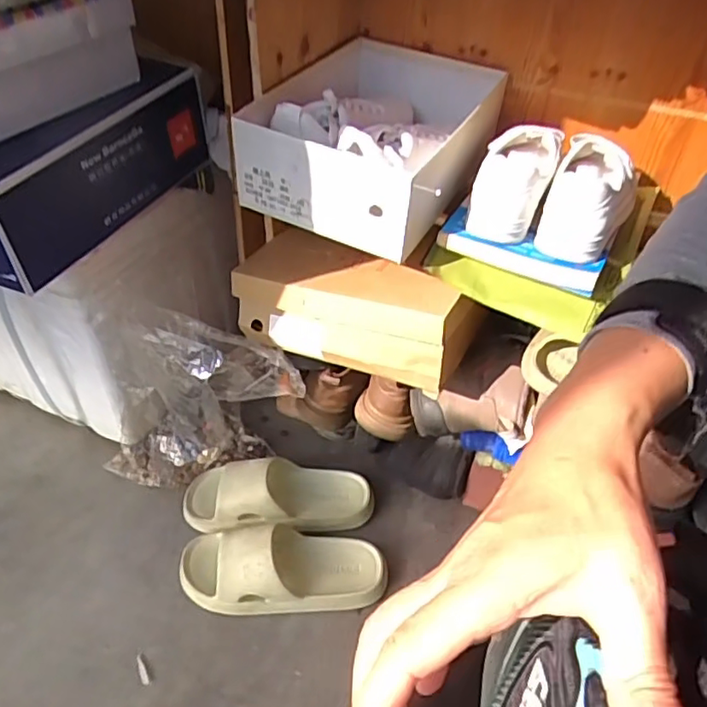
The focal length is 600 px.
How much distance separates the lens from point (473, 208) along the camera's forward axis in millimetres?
607

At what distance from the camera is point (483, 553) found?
224 millimetres

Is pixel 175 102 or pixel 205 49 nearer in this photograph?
pixel 175 102

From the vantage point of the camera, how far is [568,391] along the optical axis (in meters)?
0.271

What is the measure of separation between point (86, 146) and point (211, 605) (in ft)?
1.731

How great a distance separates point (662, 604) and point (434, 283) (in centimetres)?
48.4

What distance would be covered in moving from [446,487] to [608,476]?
607mm

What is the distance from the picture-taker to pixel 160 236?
29.82 inches

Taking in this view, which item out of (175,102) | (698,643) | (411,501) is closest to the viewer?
(698,643)

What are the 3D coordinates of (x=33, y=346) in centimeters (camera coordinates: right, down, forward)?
(-40.6, -0.9, 76.1)

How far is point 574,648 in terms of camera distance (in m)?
0.239

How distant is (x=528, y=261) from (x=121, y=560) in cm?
61.4

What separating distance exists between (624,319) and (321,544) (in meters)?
0.577

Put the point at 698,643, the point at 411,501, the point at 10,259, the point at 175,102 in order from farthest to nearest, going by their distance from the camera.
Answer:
1. the point at 411,501
2. the point at 175,102
3. the point at 10,259
4. the point at 698,643

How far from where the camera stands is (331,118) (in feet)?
2.052

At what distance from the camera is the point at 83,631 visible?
2.302 feet

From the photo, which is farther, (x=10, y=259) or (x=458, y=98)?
(x=458, y=98)

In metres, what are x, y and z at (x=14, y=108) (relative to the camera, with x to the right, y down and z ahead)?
(-0.333, -0.240, 0.589)

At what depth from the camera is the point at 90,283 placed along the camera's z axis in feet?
2.233

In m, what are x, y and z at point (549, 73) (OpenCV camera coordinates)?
(0.232, -0.332, 0.710)

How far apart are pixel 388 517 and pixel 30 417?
0.560 meters

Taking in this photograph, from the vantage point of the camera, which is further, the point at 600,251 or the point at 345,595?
the point at 345,595

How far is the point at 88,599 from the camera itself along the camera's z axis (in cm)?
73.1
